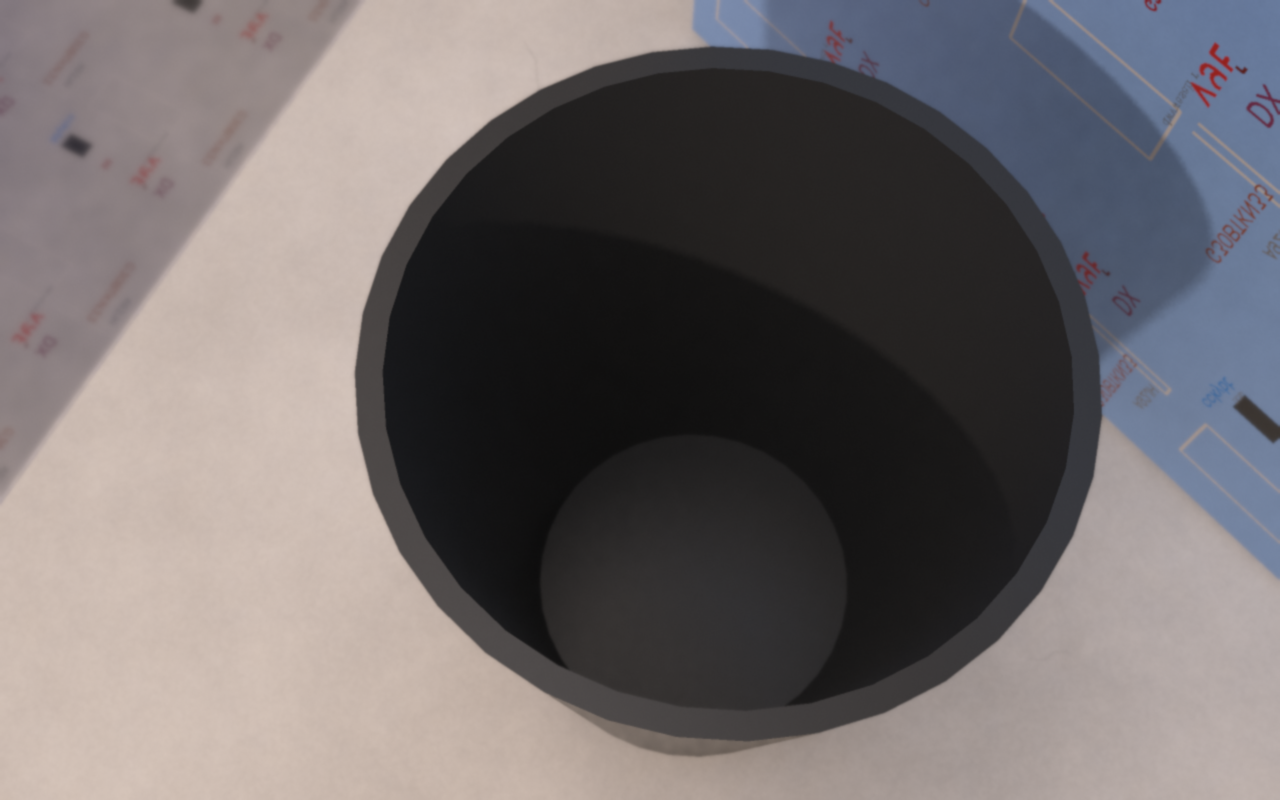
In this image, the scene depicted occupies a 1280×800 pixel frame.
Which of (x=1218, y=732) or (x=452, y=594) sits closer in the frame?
(x=452, y=594)

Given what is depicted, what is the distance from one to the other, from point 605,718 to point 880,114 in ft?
0.252

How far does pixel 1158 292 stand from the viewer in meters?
0.231

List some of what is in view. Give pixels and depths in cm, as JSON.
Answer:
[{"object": "cup", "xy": [727, 396], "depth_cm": 25.0}]

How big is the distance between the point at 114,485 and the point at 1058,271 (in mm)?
166

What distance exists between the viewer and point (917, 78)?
0.244 m

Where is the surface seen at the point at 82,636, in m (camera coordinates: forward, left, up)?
(0.254, 0.091, -0.039)

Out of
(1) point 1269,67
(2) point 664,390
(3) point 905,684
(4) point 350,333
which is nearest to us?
(3) point 905,684

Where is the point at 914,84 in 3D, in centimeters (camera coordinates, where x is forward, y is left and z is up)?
(24.6, -4.4, 5.0)

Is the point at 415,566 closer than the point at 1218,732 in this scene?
Yes

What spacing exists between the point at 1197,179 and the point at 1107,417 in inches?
2.76

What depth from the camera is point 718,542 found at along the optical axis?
25.6cm

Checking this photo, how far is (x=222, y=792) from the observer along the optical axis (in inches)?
9.66

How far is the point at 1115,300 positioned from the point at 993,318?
0.210 feet

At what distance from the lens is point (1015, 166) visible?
239 millimetres

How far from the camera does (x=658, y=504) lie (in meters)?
0.259

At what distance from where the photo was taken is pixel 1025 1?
210mm

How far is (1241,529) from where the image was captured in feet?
0.843
